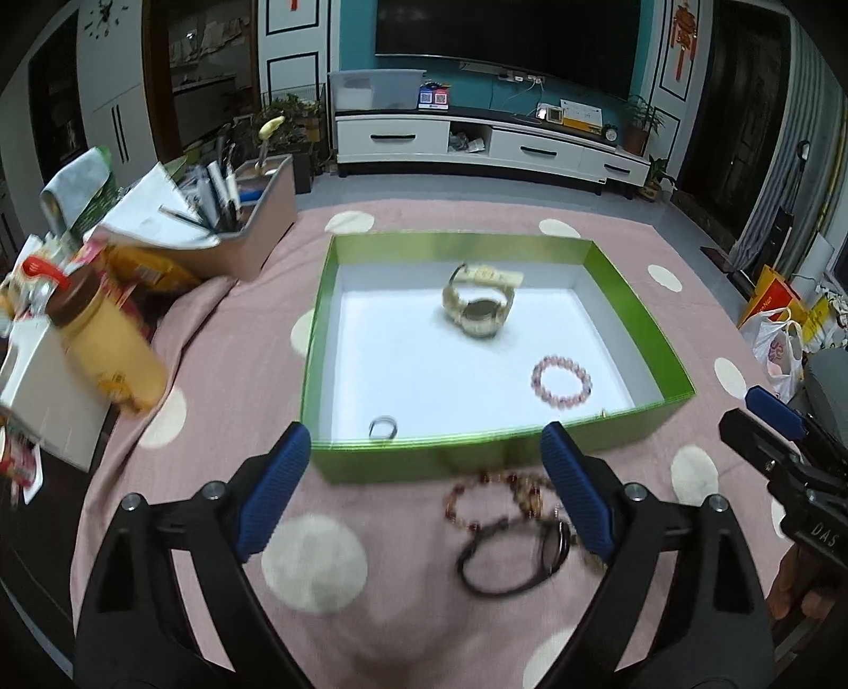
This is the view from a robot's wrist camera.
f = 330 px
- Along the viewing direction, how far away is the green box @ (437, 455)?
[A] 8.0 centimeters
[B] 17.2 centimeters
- B
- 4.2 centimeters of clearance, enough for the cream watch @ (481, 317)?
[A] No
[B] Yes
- A
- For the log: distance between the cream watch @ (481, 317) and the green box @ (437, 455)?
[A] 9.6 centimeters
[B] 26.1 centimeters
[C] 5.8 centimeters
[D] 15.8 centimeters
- D
